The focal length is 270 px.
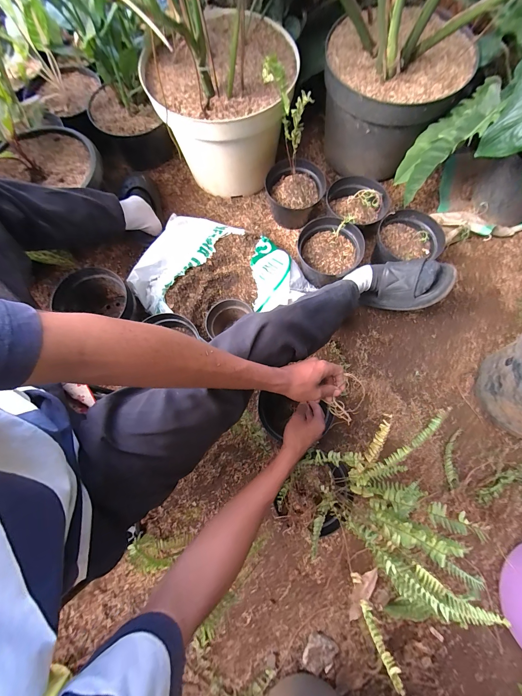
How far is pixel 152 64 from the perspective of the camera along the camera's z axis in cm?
67.7

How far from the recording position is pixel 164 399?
39.4 cm

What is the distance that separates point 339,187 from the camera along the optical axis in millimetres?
775

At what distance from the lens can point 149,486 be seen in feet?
1.21

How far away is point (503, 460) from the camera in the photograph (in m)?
0.66

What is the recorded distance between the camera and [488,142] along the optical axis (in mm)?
567

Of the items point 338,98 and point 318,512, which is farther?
point 338,98

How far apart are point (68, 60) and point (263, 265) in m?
0.99

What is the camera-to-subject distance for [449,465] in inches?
25.44

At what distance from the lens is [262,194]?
35.63 inches

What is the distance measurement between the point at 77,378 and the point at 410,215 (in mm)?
867

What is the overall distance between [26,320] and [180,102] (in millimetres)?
723

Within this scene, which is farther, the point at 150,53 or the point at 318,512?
the point at 150,53

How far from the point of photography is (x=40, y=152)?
72.9cm

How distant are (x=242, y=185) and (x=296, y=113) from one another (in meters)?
0.30

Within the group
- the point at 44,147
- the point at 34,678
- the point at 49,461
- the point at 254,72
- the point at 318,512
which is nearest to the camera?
the point at 34,678

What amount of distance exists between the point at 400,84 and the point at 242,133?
0.39 m

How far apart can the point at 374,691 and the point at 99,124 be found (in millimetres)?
1588

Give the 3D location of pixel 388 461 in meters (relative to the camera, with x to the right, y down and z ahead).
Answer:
(0.226, 0.202, 0.476)

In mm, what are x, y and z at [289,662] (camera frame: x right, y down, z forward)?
(63, 680, 589)

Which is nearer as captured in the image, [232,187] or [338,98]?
[338,98]

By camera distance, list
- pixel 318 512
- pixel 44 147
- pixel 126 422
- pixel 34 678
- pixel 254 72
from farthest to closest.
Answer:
pixel 44 147 → pixel 254 72 → pixel 318 512 → pixel 126 422 → pixel 34 678

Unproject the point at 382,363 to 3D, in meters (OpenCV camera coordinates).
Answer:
(0.344, 0.043, 0.754)
